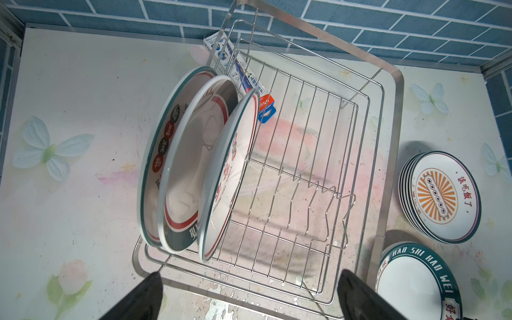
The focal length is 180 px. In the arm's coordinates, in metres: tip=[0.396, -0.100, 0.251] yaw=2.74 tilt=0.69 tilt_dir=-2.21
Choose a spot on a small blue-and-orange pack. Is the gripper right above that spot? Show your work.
Small blue-and-orange pack: pixel (267, 108)
Going straight down, the gripper lands at: (222, 233)
Offset right in the image ~ 0.087 m
Offset up in the image ~ 0.230 m
Image right, in the arm's axes = (cos(yaw), sin(yaw)) = (cos(2.74), sin(2.74)) = (-0.920, 0.391)
Image up, in the arm's axes = (-sin(yaw), cos(yaw)) = (-0.391, -0.920)
Move = offset right * image right + offset up * image up = 0.087 * (-0.920, 0.391) + 0.230 * (-0.391, -0.920) = (-0.170, -0.178) m
Goal = tip + move = (0.396, -0.100) + (-0.170, -0.178) = (0.226, -0.278) m
Length of the move = sqrt((-0.170)**2 + (-0.178)**2) = 0.246 m
Lined up (within 0.02 m)? 0.246 >= 0.02, so no
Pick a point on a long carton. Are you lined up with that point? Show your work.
Long carton: pixel (235, 69)
Going straight down, the gripper lands at: (222, 233)
Offset right in the image ~ 0.019 m
Offset up in the image ~ 0.304 m
Image right, in the arm's axes = (cos(yaw), sin(yaw)) = (cos(2.74), sin(2.74)) = (-0.920, 0.391)
Image up, in the arm's axes = (-sin(yaw), cos(yaw)) = (-0.391, -0.920)
Move = offset right * image right + offset up * image up = 0.019 * (-0.920, 0.391) + 0.304 * (-0.391, -0.920) = (-0.136, -0.272) m
Goal = tip + move = (0.396, -0.100) + (-0.136, -0.272) = (0.260, -0.372) m
Length of the move = sqrt((-0.136)**2 + (-0.272)**2) = 0.304 m
Lined up (within 0.02 m)? 0.304 >= 0.02, so no
